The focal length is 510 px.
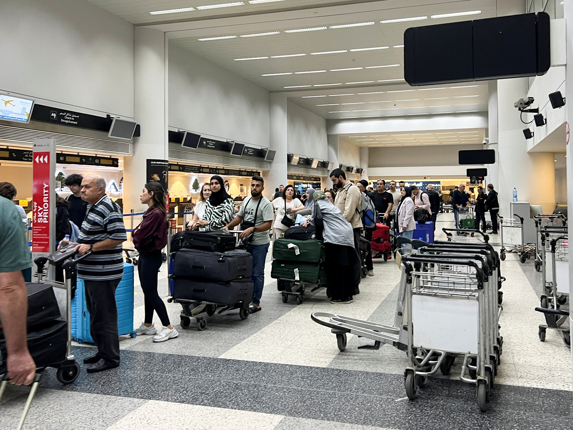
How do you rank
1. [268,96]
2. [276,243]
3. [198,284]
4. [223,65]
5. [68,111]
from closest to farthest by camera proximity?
[198,284] < [276,243] < [68,111] < [223,65] < [268,96]

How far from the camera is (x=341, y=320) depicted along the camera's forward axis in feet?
15.1

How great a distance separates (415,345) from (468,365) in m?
0.54

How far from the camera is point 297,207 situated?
34.5ft

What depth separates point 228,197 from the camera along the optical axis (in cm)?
610

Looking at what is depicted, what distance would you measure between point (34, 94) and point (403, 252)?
8987 mm

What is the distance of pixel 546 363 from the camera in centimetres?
422

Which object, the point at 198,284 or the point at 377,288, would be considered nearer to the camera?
the point at 198,284

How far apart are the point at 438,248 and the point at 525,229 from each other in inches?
357

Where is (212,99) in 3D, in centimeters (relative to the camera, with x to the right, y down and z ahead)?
(-254, -396, 1756)

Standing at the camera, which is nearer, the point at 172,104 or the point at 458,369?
the point at 458,369

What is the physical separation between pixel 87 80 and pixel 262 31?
497cm

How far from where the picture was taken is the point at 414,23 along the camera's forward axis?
1392cm

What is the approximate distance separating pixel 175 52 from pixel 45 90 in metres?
5.66

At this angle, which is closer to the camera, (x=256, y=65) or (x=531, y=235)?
(x=531, y=235)

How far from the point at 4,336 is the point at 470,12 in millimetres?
13745

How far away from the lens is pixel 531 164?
14127mm

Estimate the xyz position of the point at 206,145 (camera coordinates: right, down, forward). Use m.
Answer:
(-2.64, -2.31, 16.90)

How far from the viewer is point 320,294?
295 inches

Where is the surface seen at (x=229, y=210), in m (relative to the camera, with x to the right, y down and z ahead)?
(-0.66, -0.05, 5.97)

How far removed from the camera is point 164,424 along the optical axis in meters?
3.12

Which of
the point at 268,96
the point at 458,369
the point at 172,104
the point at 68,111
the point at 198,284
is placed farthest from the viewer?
the point at 268,96

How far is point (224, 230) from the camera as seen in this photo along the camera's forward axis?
577cm
